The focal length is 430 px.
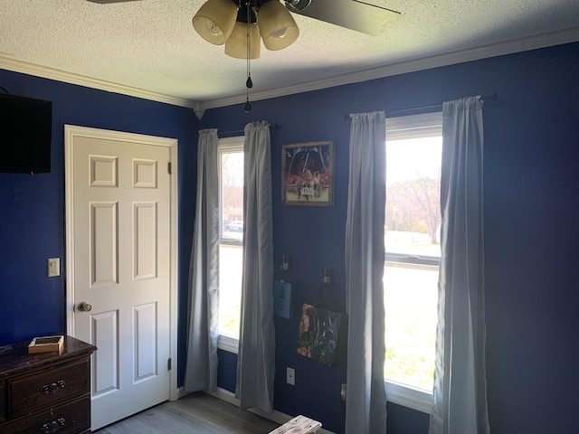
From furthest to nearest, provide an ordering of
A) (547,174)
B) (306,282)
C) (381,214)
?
(306,282) → (381,214) → (547,174)

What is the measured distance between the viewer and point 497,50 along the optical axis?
7.32ft

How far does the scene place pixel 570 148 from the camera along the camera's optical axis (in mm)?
2061

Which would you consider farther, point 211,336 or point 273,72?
point 211,336

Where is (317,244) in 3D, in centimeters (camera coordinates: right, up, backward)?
(19, -19, -298)

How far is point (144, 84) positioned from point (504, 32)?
232 cm

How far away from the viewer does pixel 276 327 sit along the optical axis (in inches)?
126

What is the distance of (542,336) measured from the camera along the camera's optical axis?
7.03 feet

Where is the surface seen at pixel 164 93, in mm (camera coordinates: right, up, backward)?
(-988, 974, -3379)

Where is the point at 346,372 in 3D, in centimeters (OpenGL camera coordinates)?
(37, -103, -284)

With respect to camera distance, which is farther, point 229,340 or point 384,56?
point 229,340

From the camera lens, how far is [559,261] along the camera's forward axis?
2094 millimetres

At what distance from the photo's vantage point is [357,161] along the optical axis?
265 centimetres

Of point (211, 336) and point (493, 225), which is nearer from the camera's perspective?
point (493, 225)

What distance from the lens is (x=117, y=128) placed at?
10.3ft

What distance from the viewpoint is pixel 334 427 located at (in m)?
2.92

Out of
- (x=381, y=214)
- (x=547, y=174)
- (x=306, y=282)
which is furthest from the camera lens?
(x=306, y=282)

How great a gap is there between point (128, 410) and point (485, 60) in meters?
3.40

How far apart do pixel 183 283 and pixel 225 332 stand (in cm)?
55

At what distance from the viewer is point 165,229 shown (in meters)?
3.48

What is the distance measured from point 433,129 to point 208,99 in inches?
75.3

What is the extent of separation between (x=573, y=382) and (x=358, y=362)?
1.10 meters

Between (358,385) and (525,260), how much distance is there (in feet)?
3.93
